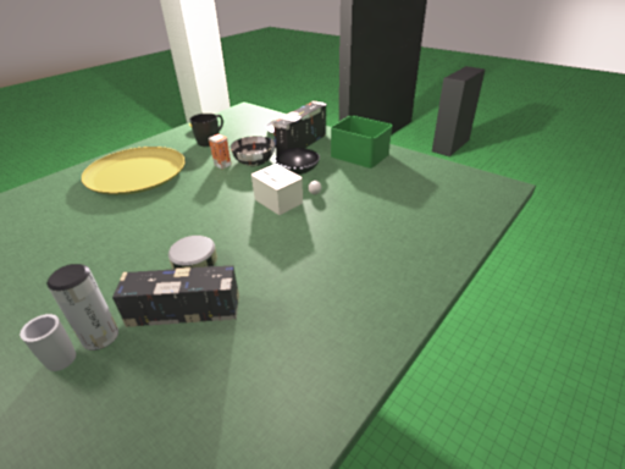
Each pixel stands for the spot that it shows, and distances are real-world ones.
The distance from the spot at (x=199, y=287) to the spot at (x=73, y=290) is 16.4 centimetres.
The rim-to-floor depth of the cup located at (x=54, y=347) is 7.0 centimetres.
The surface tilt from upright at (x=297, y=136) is 0 deg.
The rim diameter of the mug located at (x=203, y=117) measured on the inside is 7.7 centimetres.
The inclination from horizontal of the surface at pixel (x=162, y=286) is 0 deg.
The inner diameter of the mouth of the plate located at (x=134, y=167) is 24.8 centimetres.
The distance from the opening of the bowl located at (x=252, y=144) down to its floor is 4.5 centimetres.
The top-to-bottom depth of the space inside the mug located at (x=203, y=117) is 7.4 centimetres.
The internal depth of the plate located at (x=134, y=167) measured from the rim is 1.9 centimetres.
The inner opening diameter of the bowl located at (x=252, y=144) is 11.7 centimetres.
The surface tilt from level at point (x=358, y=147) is 90 deg.
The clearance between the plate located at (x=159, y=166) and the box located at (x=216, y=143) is 7.3 centimetres.
